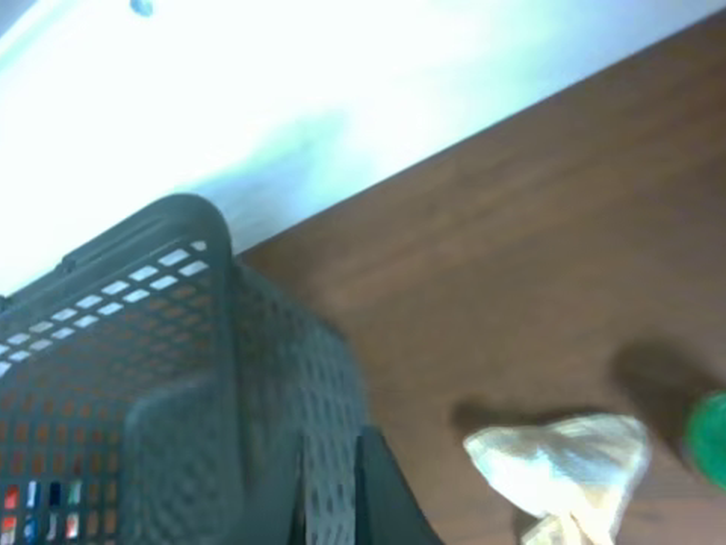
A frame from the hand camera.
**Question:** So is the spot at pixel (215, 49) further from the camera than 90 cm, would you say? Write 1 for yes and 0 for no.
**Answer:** 0

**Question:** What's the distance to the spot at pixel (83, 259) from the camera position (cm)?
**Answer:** Looks like 39.2 cm.

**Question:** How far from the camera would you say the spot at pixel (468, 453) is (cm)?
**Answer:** Maybe 47.4 cm.

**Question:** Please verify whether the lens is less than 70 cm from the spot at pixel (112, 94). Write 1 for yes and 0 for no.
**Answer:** 1

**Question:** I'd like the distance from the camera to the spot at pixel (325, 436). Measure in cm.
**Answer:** Looks like 40.4 cm.

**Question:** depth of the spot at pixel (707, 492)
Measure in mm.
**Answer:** Looks like 387 mm.

